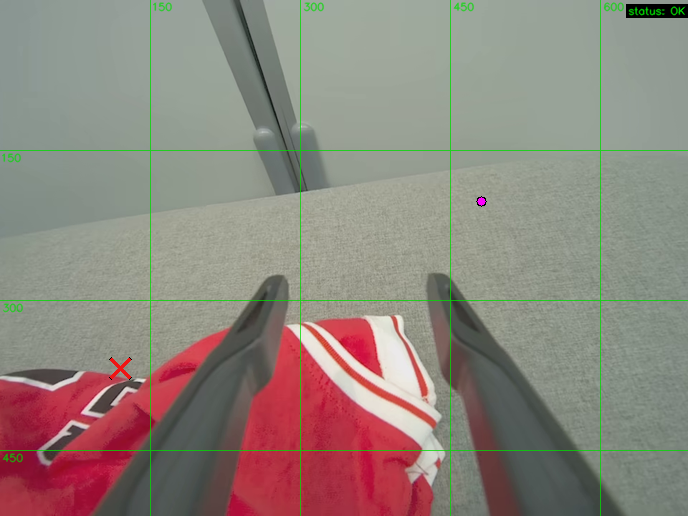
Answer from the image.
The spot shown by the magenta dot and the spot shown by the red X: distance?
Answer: 28.7 centimetres.
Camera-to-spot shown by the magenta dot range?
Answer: 28.3 centimetres.
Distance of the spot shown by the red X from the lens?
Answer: 22.6 centimetres.
